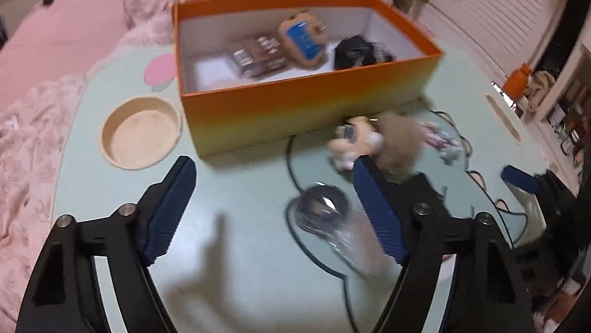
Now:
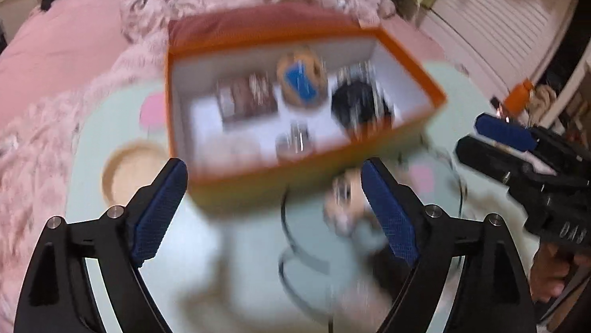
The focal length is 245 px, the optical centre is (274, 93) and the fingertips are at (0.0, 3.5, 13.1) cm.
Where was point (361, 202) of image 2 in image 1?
[368, 139]
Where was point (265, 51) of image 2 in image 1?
[268, 13]
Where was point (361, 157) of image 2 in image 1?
[364, 103]
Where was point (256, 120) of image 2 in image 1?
[261, 75]
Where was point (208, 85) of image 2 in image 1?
[214, 44]
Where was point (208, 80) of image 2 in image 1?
[215, 39]
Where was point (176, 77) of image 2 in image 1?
[185, 35]
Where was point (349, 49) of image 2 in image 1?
[347, 17]
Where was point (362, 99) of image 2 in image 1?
[363, 51]
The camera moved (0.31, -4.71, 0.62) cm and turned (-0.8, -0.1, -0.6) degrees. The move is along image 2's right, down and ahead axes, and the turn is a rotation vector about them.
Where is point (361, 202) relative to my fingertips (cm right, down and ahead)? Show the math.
Same point in image 1: (368, 139)
Lens distortion: too large to triangulate
Estimated depth ≈ 15.5 cm
Right of the camera ≈ 6.3 cm
Down from the camera ≈ 7.8 cm
From the fingertips = (right, down, depth) - fingertips = (6.3, 7.8, 15.5) - (0.0, 3.5, 13.1) = (6.3, 4.3, 2.4) cm
Between the fingers? no
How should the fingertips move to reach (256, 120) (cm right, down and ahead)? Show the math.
Same point in image 1: (261, 75)
Lens distortion: small
With the camera's turn undone = (261, 75) rotated by (0.8, 0.1, 0.6) degrees = (262, 71)
Parallax in y = 71 - 120 = -49 px
Pixels from centre = 71 - 93 = -22 px
Depth = (focal length * move down - pixels from centre * move ahead) / parallax = (245 * (-4.71) - (-22) * 0.62) / (-49) = (-1153.95 - (-13.64)) / (-49) = -1140.31 / (-49) = 23.3 cm
Right of the camera = (x - centre x) * depth / focal length = (256 - 274) * 23.3 / 245 = -1.7 cm
Down from the camera = (y - centre y) * depth / focal length = (120 - 93) * 23.3 / 245 = 2.6 cm
From the fingertips = (right, down, depth) - fingertips = (-1.7, 2.6, 23.3) - (0.0, 3.5, 13.1) = (-1.7, -0.9, 10.2) cm
Between the fingers? no
